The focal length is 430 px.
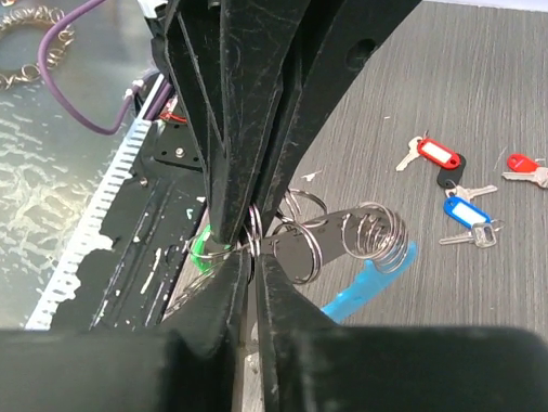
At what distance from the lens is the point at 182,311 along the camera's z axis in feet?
0.299

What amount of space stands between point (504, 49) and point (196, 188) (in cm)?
42.4

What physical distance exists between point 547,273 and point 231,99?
404 mm

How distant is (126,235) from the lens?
448 millimetres

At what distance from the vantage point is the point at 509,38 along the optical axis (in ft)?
1.818

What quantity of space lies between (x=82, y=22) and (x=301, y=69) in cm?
63.7

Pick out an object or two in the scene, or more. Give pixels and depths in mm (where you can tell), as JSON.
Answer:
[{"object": "green-headed key", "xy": [201, 250]}, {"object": "blue key", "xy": [468, 215], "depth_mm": 431}]

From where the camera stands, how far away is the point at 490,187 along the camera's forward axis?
1.473 feet

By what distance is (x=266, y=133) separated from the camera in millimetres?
124

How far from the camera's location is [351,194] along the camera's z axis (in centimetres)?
45.7

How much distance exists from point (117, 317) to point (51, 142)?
0.819 feet

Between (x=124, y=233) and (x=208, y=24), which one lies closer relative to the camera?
(x=208, y=24)

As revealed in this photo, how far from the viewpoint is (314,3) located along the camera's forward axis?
0.105 meters

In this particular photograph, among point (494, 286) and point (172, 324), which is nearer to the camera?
point (172, 324)

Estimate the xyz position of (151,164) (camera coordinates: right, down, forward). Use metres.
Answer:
(-0.143, -0.048, 0.489)

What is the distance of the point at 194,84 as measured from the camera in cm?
15.5

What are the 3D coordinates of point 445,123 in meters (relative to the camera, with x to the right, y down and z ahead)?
(0.197, -0.095, 0.495)

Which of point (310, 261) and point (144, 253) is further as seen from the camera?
point (144, 253)
